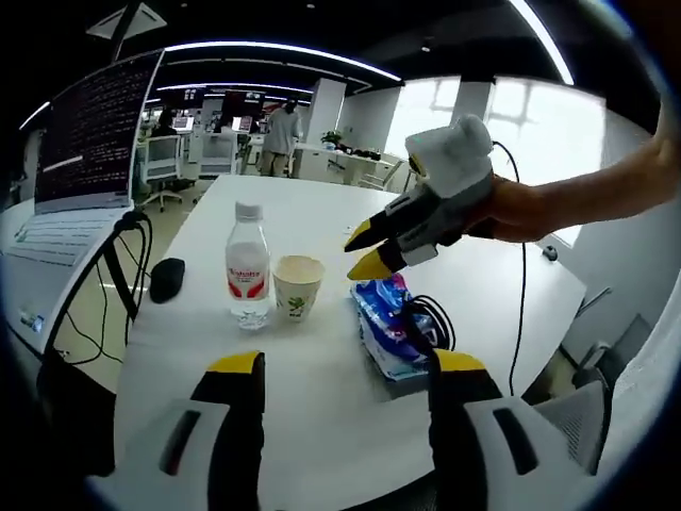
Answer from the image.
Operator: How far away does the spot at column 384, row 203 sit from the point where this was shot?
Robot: 102.3 cm
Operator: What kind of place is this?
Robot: An office
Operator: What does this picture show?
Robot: A hand holds a gripper device over a table with a bottle, a paper cup and a blue package, with people in the background.
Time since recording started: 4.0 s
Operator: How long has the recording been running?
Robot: It has been running for 4.0 s.
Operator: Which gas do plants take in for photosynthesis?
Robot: Carbon dioxide
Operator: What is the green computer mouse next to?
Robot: The mouse is black, not green.
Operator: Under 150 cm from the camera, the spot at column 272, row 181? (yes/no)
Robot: yes
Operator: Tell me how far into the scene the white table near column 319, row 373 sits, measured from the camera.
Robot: 25.5 cm
